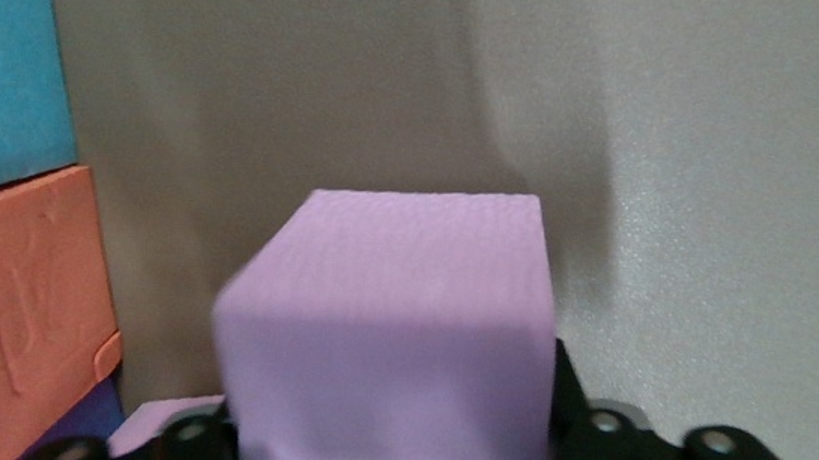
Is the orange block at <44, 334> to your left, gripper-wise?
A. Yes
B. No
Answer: A
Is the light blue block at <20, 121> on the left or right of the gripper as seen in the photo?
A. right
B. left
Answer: B
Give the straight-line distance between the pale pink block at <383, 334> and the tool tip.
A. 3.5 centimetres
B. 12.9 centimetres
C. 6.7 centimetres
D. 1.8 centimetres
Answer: C
